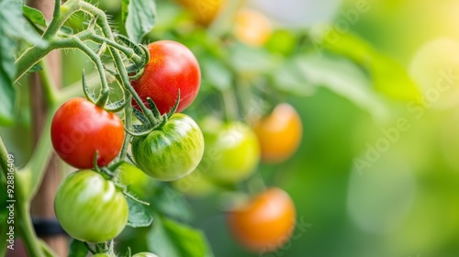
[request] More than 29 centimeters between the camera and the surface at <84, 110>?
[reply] Yes
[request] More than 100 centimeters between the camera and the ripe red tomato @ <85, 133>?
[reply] No
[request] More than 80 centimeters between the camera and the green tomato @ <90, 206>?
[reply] No
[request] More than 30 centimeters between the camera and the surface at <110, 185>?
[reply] Yes
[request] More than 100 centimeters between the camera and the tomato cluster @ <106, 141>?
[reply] No
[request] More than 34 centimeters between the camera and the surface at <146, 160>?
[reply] Yes
